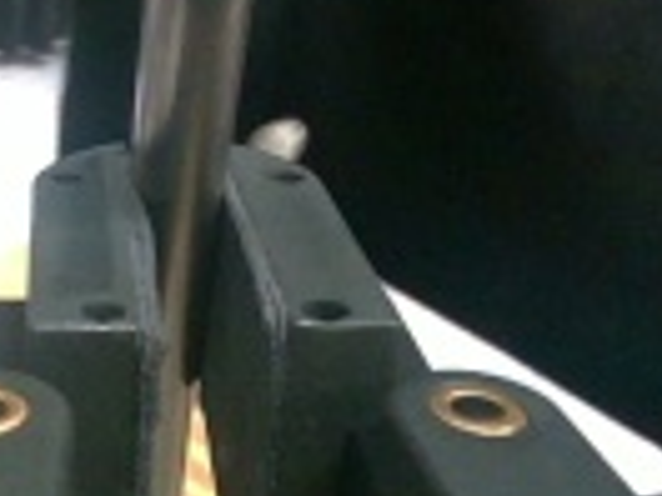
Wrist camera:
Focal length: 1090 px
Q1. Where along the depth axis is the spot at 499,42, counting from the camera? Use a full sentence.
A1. Measured from the camera, the spot at 499,42 is 4.8 ft away.

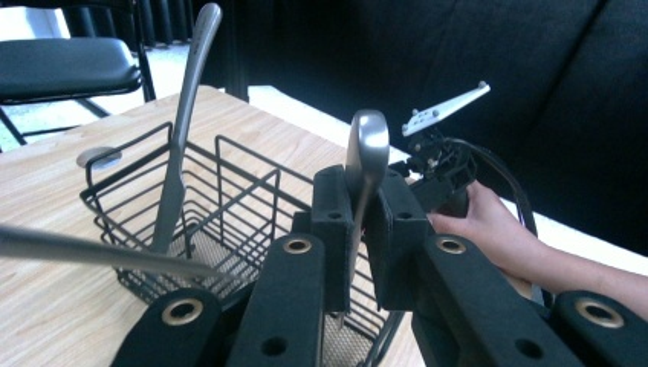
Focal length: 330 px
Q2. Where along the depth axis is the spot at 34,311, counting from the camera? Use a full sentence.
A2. Measured from the camera, the spot at 34,311 is 0.9 ft away.

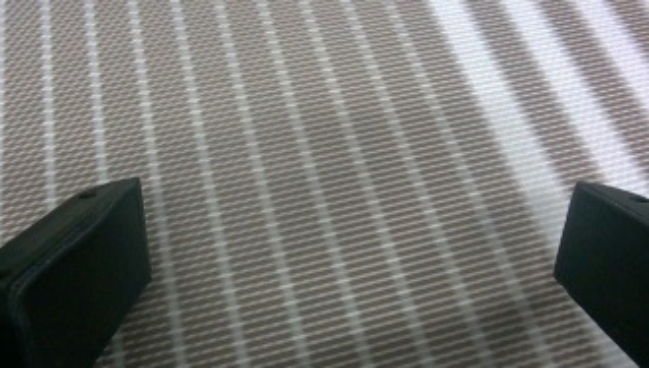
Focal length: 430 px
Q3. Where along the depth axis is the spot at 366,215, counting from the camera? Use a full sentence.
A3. Measured from the camera, the spot at 366,215 is 0.3 ft away.

